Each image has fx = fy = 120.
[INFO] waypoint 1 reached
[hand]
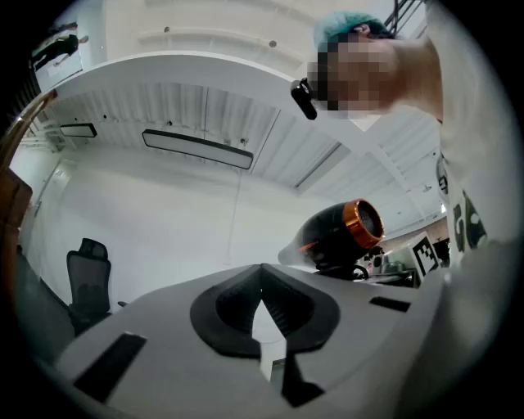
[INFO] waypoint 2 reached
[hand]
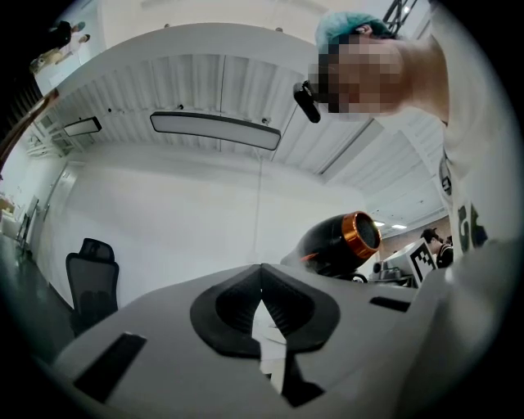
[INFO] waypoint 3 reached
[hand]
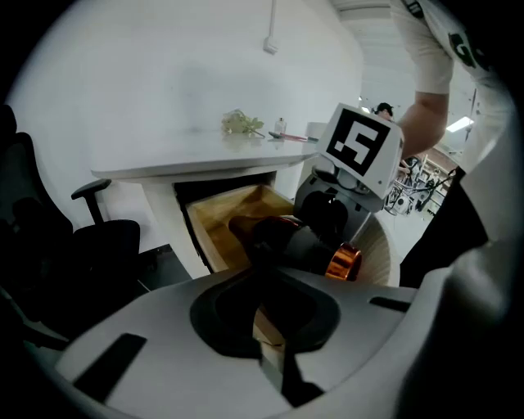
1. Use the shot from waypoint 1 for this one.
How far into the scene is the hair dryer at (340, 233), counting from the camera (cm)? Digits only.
13
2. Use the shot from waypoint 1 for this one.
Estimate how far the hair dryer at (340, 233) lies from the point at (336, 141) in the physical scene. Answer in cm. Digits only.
159
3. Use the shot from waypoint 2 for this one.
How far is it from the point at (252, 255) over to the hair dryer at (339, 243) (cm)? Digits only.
106
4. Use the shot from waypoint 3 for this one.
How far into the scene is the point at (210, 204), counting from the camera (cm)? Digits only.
28
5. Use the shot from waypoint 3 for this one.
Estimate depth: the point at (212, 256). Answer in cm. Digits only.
17
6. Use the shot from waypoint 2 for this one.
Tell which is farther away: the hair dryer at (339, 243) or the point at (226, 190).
point at (226, 190)
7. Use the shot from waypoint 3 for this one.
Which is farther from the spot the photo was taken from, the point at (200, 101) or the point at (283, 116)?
point at (283, 116)
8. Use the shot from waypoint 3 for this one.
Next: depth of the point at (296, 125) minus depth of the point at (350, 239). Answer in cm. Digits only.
65
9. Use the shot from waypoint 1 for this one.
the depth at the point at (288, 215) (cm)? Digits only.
178
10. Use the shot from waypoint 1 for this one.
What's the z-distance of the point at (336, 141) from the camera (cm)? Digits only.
124
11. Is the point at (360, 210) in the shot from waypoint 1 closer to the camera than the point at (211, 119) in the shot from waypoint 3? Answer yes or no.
yes
